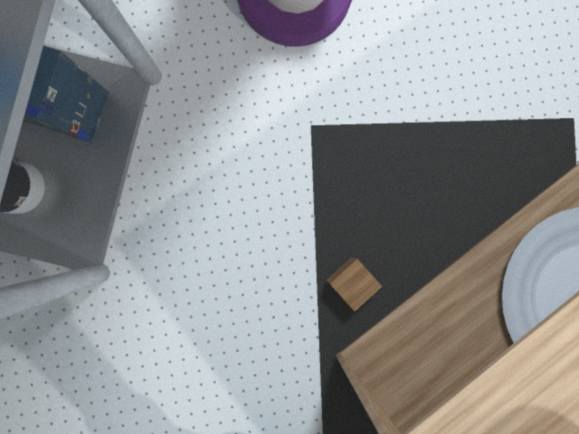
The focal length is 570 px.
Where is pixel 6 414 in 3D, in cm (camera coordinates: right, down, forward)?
(-32.6, 22.7, 66.5)

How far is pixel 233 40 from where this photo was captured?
2.241ft

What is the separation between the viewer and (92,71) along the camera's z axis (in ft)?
2.16

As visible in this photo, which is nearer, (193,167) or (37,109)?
(37,109)

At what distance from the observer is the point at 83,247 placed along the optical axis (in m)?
0.66

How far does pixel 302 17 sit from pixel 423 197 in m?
0.26

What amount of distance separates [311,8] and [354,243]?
279 millimetres

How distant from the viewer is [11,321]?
0.67 metres

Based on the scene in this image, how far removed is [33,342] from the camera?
0.67m

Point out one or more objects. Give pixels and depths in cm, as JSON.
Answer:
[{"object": "cube", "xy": [353, 283], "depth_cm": 64.3}]

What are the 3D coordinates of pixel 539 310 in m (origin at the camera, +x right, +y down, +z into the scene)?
(0.300, 0.112, 0.685)

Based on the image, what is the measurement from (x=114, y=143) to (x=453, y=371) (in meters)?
0.48

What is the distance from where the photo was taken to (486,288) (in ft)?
2.25

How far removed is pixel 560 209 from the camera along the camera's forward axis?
692 mm

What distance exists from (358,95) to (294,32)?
0.11m

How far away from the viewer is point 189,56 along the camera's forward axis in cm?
68.0
